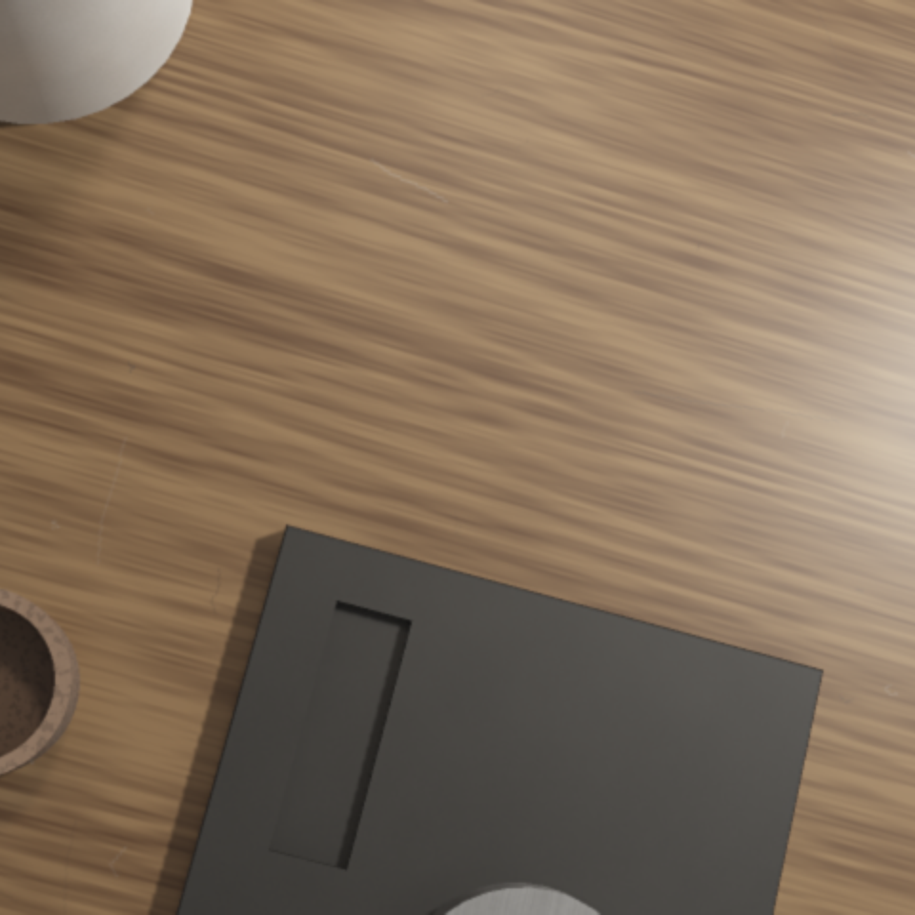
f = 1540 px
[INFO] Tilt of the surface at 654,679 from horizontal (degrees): 0
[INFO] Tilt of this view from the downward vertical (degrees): 12
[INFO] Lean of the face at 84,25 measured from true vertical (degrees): 0
